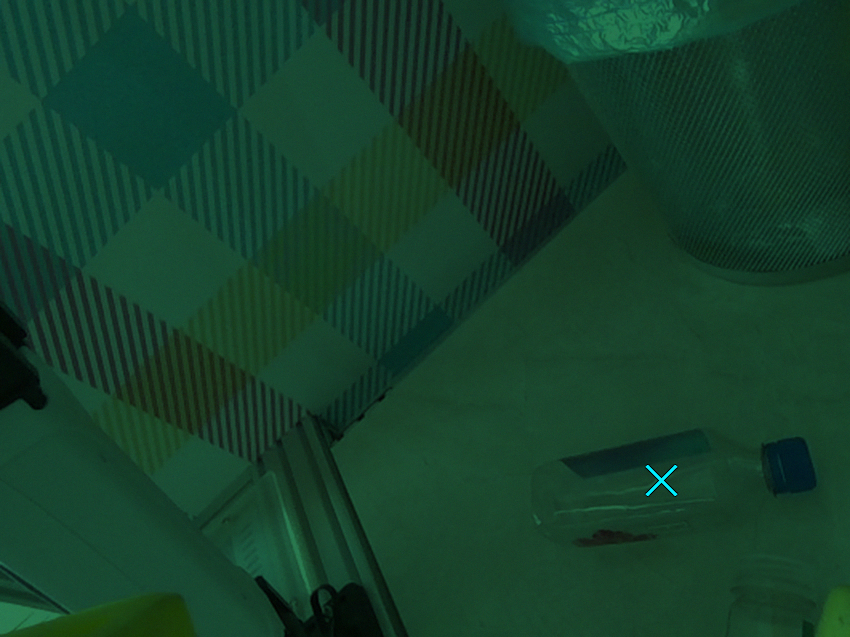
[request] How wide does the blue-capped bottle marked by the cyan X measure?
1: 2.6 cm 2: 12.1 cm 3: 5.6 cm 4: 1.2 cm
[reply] 3: 5.6 cm
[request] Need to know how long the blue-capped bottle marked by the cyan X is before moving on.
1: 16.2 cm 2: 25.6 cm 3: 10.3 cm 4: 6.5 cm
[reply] 1: 16.2 cm
